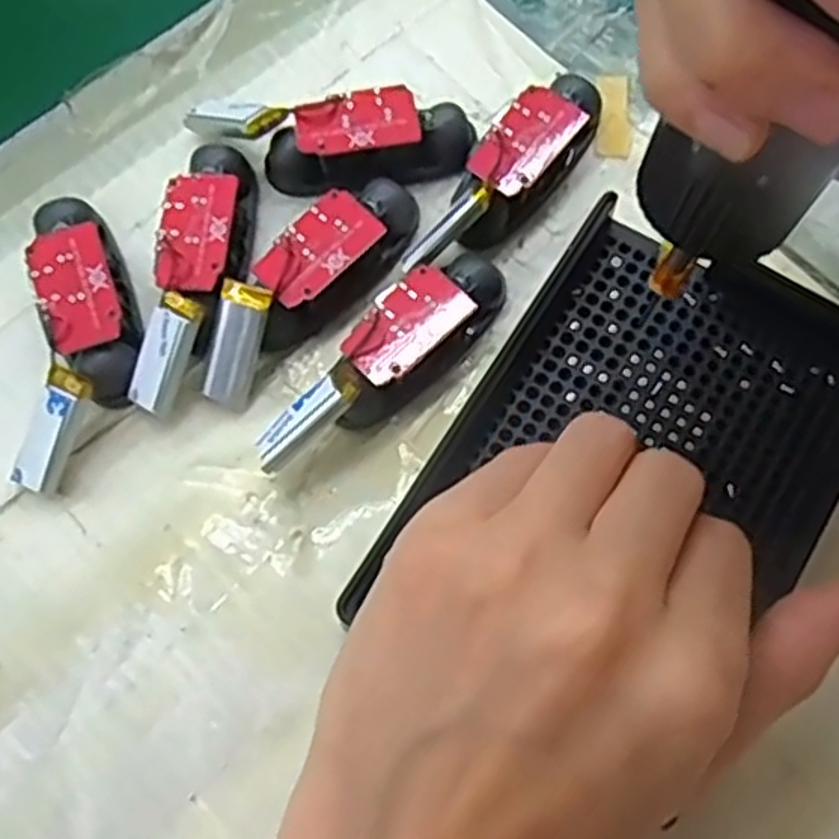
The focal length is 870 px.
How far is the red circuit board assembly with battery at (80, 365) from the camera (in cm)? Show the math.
Opposite edges: (72, 196), (53, 493)
Real size ≈ 8.4 cm
Size in pixels = √((72 - 53)² + (493 - 196)²) = 298 px
Distance = focal length · real size / size in pixels = 870 · 8.4 / 298 = 24.5 cm
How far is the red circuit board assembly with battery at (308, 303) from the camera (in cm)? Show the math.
Opposite edges: (202, 390), (412, 194)
Real size ≈ 8.3 cm
Size in pixels = √((412 - 202)² + (390 - 194)²) = 287 px
Distance = focal length · real size / size in pixels = 870 · 8.3 / 287 = 25.2 cm
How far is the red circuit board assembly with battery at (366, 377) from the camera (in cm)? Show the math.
Opposite edges: (267, 474), (483, 258)
Real size ≈ 8.5 cm
Size in pixels = √((483 - 267)² + (474 - 258)²) = 305 px
Distance = focal length · real size / size in pixels = 870 · 8.5 / 305 = 24.2 cm
